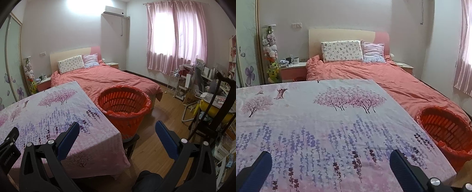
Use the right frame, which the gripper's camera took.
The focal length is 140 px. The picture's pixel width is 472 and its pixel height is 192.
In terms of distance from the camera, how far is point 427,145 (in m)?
0.322

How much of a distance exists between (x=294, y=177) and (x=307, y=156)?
2.32 inches

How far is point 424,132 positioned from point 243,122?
0.533 metres

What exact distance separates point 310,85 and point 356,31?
82.24 inches

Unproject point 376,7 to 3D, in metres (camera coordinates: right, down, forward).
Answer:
(0.487, -1.675, 2.318)

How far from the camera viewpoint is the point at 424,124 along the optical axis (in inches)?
21.67

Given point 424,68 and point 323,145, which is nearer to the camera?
point 323,145

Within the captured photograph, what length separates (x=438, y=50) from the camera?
264.2cm

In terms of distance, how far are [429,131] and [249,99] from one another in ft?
2.534

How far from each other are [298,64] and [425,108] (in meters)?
2.032

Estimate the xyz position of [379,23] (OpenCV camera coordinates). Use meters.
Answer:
(0.520, -1.386, 2.460)

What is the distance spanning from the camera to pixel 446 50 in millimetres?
2413

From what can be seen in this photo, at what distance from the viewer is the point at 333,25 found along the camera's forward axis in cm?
226.3

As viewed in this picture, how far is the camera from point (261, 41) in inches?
74.71

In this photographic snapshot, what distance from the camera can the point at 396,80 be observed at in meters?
1.675

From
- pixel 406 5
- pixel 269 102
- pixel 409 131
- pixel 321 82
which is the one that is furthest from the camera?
pixel 406 5

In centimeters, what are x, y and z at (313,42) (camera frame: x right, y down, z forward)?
(-63.6, -91.1, 219.9)

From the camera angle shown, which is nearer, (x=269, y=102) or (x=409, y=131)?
(x=409, y=131)

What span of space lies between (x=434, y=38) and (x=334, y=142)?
3357mm

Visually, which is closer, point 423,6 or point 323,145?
point 323,145

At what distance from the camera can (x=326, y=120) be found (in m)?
0.385

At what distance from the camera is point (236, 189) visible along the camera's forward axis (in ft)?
0.153

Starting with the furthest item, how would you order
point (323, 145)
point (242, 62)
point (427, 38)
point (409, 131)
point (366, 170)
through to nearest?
point (427, 38)
point (242, 62)
point (409, 131)
point (323, 145)
point (366, 170)
